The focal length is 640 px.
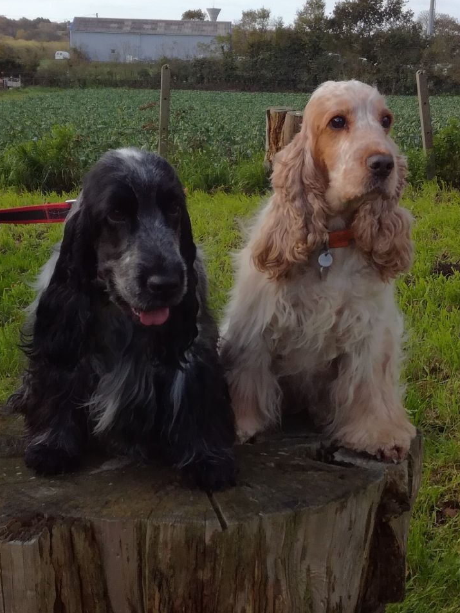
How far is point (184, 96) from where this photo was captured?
28.6 meters

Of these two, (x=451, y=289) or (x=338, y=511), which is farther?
(x=451, y=289)

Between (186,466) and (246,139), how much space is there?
10.5 m

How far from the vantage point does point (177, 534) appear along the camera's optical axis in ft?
6.26

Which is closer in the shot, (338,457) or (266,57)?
(338,457)

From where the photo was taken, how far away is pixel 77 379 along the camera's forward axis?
230 cm

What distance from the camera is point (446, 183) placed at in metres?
8.83

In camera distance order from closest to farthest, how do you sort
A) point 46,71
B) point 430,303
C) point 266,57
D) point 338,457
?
point 338,457 < point 430,303 < point 266,57 < point 46,71

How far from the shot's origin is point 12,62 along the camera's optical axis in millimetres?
42240

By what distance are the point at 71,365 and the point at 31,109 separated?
2195cm

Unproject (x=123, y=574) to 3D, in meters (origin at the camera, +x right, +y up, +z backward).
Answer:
(-0.33, -0.83, -1.99)

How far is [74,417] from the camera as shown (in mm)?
2328

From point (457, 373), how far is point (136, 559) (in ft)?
9.59

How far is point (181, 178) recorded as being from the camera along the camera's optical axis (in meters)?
8.60

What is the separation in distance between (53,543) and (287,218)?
1.44 metres

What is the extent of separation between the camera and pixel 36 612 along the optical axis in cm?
199

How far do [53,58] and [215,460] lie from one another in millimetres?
50219

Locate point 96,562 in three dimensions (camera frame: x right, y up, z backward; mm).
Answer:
(-406, -780, -1960)

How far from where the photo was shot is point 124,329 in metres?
2.25

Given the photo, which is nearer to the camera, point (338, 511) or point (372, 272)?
point (338, 511)

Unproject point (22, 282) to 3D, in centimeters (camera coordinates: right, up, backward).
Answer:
(-179, 21, -553)

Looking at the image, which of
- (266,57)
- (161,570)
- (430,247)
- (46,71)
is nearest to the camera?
(161,570)

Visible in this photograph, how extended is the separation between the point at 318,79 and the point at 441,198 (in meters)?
17.2
